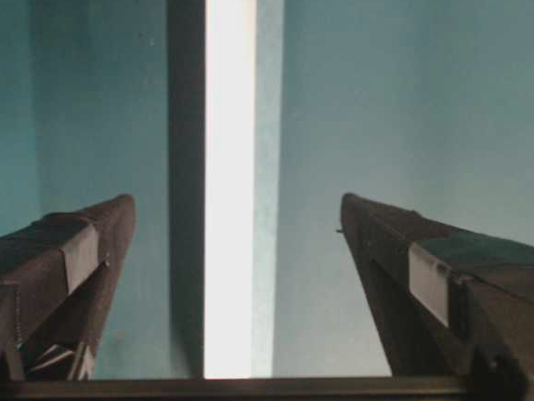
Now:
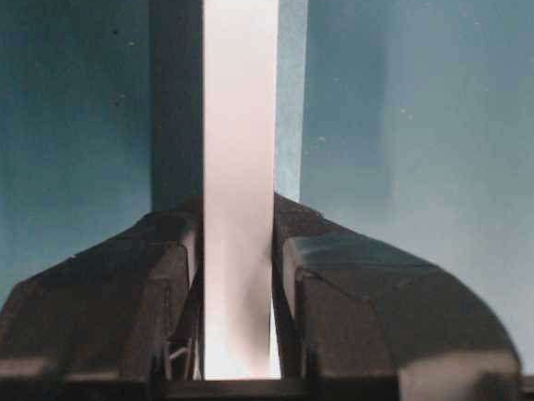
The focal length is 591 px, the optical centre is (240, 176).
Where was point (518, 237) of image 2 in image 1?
[452, 184]
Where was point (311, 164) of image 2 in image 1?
[292, 126]
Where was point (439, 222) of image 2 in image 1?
[391, 172]
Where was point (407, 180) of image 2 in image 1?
[365, 139]
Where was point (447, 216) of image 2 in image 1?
[396, 167]
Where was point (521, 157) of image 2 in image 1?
[453, 121]
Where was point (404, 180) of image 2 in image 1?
[363, 138]
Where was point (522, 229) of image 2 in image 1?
[455, 177]
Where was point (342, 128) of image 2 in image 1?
[315, 98]
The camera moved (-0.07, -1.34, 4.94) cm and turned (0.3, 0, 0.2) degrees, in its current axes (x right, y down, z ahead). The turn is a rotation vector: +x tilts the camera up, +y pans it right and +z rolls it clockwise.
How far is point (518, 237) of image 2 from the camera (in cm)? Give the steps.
Match in image 1: (452, 184)
Lens distortion: small
Corrected for the turn = (452, 184) rotated by (-0.3, 0, -0.2) degrees = (452, 186)
Shift in x = 452 − 518 = -66 px
Pixels from centre = 452 − 240 = 212 px
Depth = (focal length × move right − pixels from centre × move ahead) ÷ shift = (591 × (-0.07) − 212 × 4.94) ÷ (-66) = (-41.37 − 1047.28) ÷ (-66) = -1088.65 ÷ (-66) = 16.5 cm
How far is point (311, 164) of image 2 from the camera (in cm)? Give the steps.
Match in image 1: (292, 126)
Lens distortion: small
Corrected for the turn = (292, 126) rotated by (-0.3, 0, -0.2) degrees = (292, 129)
Shift in y = 129 − 164 = -35 px
Pixels from centre = 129 − 176 = -47 px
Depth = (focal length × move down − pixels from centre × move ahead) ÷ shift = (591 × (-1.34) − (-47) × 4.94) ÷ (-35) = (-791.94 − (-232.18)) ÷ (-35) = -559.76 ÷ (-35) = 16.0 cm
